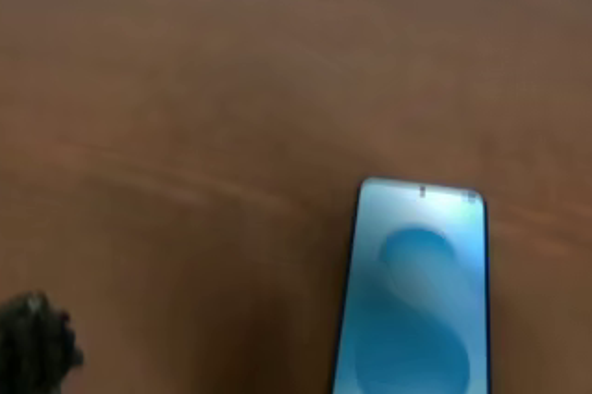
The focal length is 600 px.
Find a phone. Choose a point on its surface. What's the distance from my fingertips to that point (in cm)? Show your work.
Where the fingertips would meet: at (356, 333), depth: about 9.5 cm
Phone: at (413, 341), depth: about 29.1 cm
Ahead = object depth - fingertip depth = 29.1 - 9.5 = 19.6 cm
Right of the fingertips: about 2.6 cm
Down from the fingertips: about 7.3 cm
Total distance = sqrt(ahead^2 + right^2 + down^2) = sqrt(19.6^2 + 2.6^2 + 7.3^2) = 21.1 cm
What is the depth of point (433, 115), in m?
0.396
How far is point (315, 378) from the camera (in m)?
0.284
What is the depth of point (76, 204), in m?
0.329
